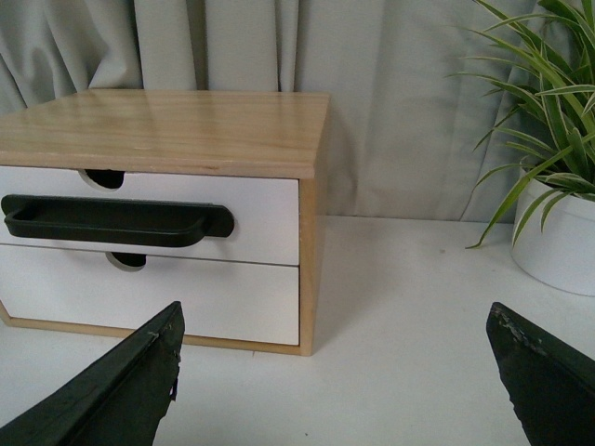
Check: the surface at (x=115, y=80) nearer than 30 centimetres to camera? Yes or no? No.
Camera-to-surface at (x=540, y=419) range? 8.1 centimetres.
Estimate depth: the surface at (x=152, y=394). 8.2 centimetres.
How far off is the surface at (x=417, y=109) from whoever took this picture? 52.6 centimetres.
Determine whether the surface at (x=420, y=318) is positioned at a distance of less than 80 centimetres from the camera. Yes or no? Yes.
